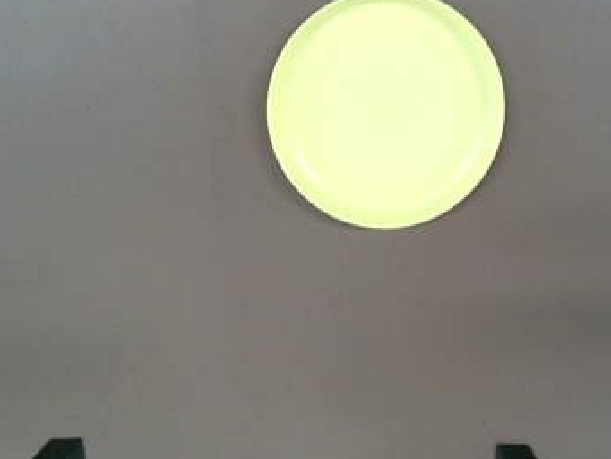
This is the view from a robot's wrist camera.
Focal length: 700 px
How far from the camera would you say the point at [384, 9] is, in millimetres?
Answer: 520 mm.
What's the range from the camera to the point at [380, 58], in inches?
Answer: 20.9 in.
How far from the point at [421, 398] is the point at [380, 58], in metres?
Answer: 0.290 m.
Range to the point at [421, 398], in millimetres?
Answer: 599 mm.
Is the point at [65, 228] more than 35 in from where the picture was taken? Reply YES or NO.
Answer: NO.
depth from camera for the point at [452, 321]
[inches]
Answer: 22.9 in.
